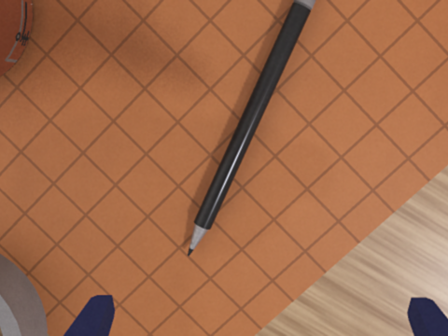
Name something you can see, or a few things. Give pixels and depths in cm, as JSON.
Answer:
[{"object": "pen", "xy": [250, 118], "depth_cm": 21.5}]

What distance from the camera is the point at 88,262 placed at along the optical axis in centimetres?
24.3

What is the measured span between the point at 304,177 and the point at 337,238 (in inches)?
1.40

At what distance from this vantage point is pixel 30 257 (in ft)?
0.807

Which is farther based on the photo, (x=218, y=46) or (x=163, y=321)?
(x=163, y=321)

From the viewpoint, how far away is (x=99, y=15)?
0.223 metres

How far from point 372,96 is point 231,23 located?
7.7 centimetres

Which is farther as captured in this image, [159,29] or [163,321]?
[163,321]

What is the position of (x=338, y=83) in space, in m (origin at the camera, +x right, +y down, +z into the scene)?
(0.055, -0.041, 0.217)

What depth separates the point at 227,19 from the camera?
21.8cm

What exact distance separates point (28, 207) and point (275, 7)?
0.528 ft

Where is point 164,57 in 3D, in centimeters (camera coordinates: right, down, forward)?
(-2.9, -5.4, 22.3)

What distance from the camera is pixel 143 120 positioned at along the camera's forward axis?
22.9 cm

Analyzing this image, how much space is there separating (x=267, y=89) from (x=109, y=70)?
0.079 meters

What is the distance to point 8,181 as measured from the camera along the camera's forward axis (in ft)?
0.790

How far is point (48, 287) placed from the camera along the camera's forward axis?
24.8cm

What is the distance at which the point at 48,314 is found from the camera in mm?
250
